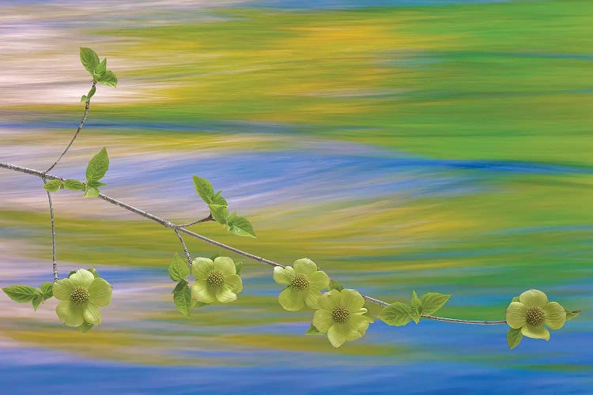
the leaf pair at [413, 308] size along longest axis (feet): 0.3
distance camera to the leaf pair at [413, 308] (feet): 5.1
